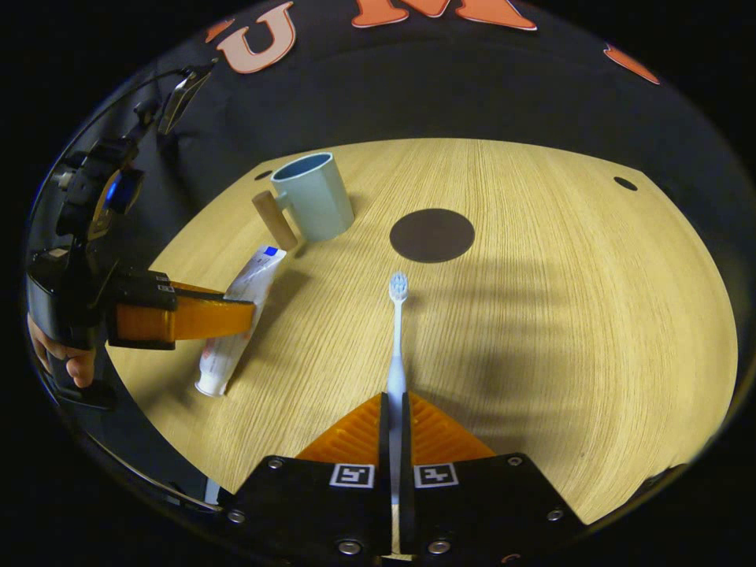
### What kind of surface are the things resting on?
They are on a light wood-grain tabletop.

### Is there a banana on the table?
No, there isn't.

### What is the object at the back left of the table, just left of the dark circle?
A light blue-green mug

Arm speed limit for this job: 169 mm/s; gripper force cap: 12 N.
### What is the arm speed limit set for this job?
169 mm/s

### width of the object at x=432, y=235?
About 9.7 cm across.

